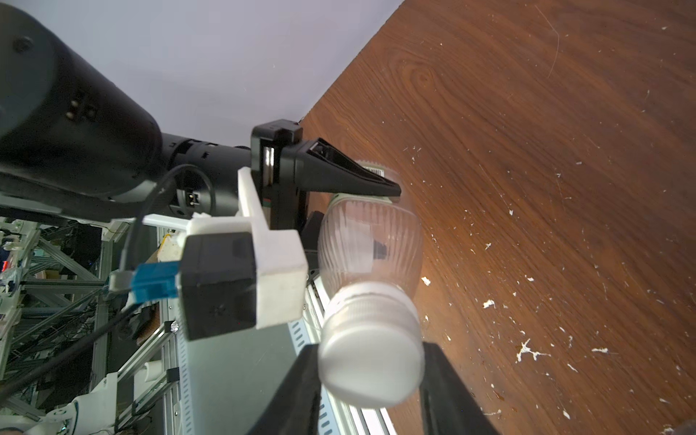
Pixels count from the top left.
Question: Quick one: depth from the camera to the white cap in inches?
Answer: 3

